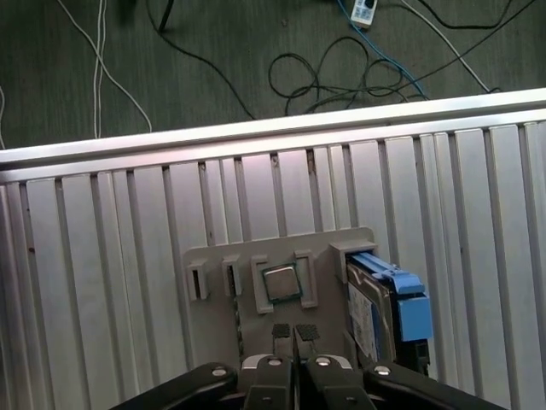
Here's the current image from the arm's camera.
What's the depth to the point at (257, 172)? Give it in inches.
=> 14.7
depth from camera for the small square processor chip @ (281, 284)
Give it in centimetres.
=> 35.4
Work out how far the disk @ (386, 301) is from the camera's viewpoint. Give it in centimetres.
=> 22.6
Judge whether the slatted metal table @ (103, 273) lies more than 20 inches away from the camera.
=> nope
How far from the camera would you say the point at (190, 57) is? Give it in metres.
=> 1.208
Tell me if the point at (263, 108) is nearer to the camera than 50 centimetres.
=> nope
